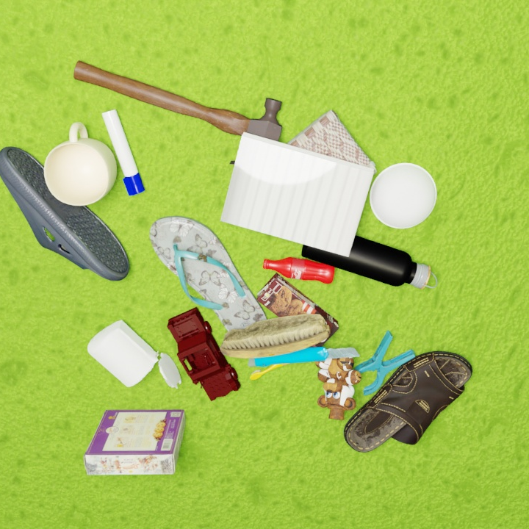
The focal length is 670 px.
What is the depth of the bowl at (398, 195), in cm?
109.0
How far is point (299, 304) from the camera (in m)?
1.142
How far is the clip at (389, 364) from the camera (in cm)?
120.5
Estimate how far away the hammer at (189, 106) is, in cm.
103.9
